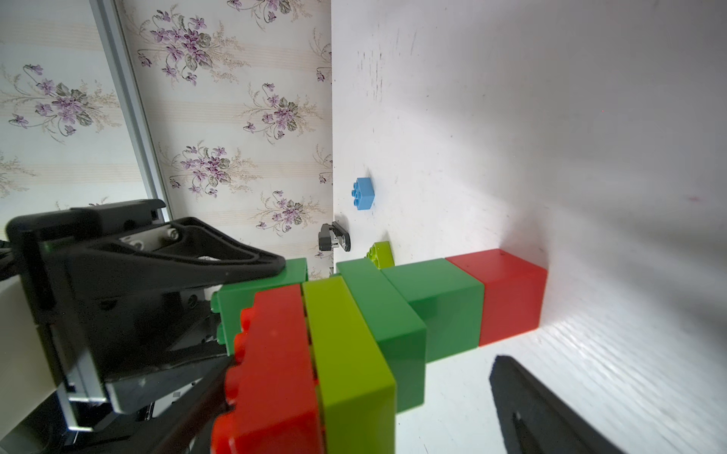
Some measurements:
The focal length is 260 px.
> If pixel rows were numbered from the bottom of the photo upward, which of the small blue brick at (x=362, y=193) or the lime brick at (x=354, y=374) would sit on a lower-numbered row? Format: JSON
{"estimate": "the lime brick"}
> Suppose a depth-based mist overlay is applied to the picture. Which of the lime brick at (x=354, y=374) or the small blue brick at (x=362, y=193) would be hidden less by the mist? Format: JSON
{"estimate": "the lime brick"}
